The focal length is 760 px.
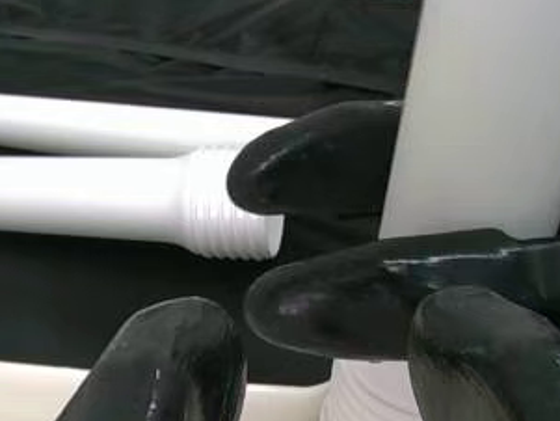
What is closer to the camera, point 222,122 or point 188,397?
point 188,397

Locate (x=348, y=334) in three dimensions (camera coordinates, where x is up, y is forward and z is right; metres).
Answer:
(-0.027, 0.161, 0.015)

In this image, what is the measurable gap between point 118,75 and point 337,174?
40.0 cm

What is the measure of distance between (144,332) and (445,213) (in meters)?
0.103

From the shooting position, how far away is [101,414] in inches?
2.61

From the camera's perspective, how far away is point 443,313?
9.3 centimetres

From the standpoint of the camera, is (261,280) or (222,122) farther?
(222,122)

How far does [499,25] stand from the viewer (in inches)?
6.01

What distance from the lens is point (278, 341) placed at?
16.6cm

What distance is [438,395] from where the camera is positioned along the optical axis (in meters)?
0.089

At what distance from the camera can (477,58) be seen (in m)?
0.157

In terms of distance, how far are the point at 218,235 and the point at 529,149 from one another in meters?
0.181

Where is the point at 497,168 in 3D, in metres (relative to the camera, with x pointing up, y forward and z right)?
(0.009, 0.163, 0.046)

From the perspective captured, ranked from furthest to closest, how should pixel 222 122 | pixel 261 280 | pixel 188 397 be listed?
1. pixel 222 122
2. pixel 261 280
3. pixel 188 397

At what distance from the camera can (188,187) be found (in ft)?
1.082

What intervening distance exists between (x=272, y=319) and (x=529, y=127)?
0.219 ft

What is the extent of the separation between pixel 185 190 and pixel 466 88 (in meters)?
0.188

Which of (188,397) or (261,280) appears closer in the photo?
(188,397)

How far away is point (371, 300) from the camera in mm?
156

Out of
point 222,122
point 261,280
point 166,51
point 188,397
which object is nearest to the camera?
point 188,397

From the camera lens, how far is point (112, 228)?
348 millimetres

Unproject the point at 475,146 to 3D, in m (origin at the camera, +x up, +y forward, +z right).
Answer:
(0.013, 0.163, 0.041)

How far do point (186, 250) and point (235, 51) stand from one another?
297 mm
